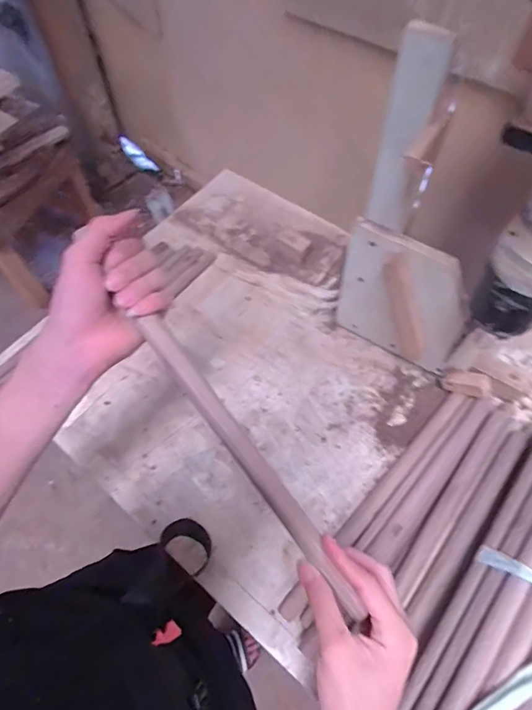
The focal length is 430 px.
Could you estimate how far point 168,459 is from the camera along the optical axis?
1.972 feet

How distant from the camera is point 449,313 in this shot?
52.8cm

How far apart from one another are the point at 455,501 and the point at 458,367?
17.5 centimetres

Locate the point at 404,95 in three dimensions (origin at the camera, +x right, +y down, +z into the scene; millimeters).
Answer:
(121, -227, 379)

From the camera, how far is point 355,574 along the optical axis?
0.340 metres

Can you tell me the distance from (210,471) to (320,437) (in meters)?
0.161

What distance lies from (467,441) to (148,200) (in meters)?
2.048

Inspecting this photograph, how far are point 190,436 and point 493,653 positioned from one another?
41.5 cm

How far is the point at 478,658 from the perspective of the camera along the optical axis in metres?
0.398

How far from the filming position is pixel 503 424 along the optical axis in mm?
570

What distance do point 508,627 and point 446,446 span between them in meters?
0.214

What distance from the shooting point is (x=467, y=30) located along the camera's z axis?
3.138 ft

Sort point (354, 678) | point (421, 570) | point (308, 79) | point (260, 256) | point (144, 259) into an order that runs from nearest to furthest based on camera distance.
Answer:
1. point (354, 678)
2. point (144, 259)
3. point (421, 570)
4. point (260, 256)
5. point (308, 79)

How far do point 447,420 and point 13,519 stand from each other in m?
1.427

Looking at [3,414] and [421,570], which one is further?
[421,570]

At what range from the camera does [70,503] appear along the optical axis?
4.679ft

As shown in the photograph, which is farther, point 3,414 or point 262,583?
point 262,583

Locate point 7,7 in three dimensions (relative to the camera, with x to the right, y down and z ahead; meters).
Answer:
(-1.224, -1.643, 2.045)

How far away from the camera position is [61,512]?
55.66 inches

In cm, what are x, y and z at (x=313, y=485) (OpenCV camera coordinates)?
(6.3, 17.4, 57.7)

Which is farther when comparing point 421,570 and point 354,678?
point 421,570

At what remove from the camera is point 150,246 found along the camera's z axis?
0.778 meters

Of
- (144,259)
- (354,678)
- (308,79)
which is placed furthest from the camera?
(308,79)
